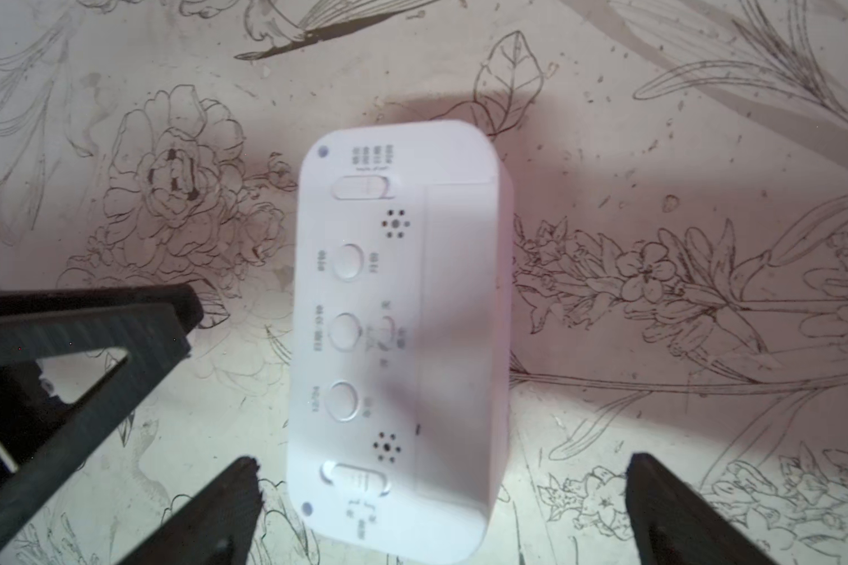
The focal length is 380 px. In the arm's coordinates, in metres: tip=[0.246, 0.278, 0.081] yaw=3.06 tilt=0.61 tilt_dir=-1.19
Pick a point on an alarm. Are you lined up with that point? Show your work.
Alarm: pixel (402, 312)
Spot straight below the gripper: (468, 441)
Offset right in the picture ≈ -0.022 m
Offset up in the picture ≈ 0.037 m
Picture right, in the arm's axes = (cos(yaw), sin(yaw)) = (cos(3.06), sin(3.06)) = (-0.997, 0.082)
Picture up, in the arm's axes = (-sin(yaw), cos(yaw)) = (-0.082, -0.997)
Move = offset right × picture right + offset up × picture up = -0.022 × (-0.997, 0.082) + 0.037 × (-0.082, -0.997) = (0.019, -0.039) m
New position = tip + move = (0.246, 0.278) + (0.019, -0.039) = (0.265, 0.239) m
Distance to move = √(0.019² + (-0.039)²) = 0.043 m
Lined up (within 0.02 m)? 0.043 ≥ 0.02, so no
